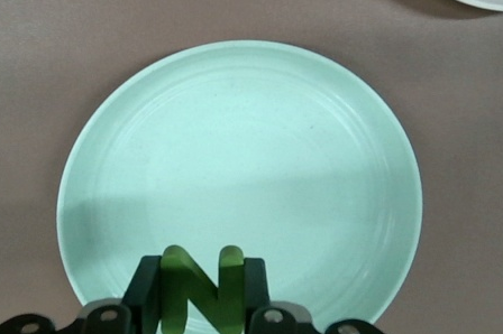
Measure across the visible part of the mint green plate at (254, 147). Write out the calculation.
Physical span ≈ 18.9 cm
Edge pixels: (69, 160), (420, 200)
Span in pixels = √((420 − 69)² + (200 − 160)²) = 353 px
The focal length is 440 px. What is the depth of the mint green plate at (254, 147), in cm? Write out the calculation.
Depth = focal length × physical span ÷ span in pixels = 440 × 18.9 ÷ 353 = 23.6 cm
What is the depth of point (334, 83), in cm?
23.0
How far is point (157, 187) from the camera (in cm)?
25.1
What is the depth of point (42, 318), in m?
0.11
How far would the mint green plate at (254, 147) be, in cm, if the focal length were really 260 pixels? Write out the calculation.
Depth = focal length × physical span ÷ span in pixels = 260 × 18.9 ÷ 353 = 13.9 cm
